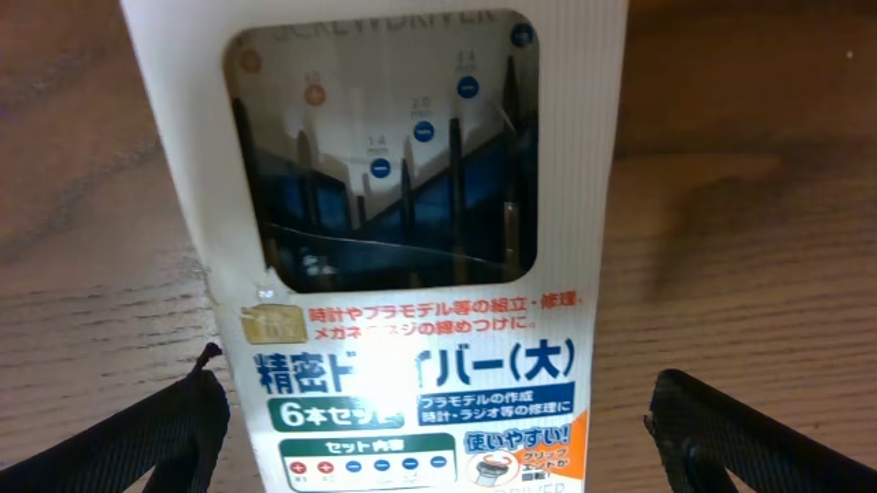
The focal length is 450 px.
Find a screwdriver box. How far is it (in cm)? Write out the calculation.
Position in the image: (388, 128)
Edge pixels: (196, 246), (600, 246)
Apparent size = 600 - 196 = 404 px
True size ≈ 7.2 cm
Depth = focal length · true size / apparent size = 450 · 7.2 / 404 = 8.0 cm
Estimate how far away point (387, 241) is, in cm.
8.1
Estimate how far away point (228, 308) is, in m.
0.083
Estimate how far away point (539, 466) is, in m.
0.099
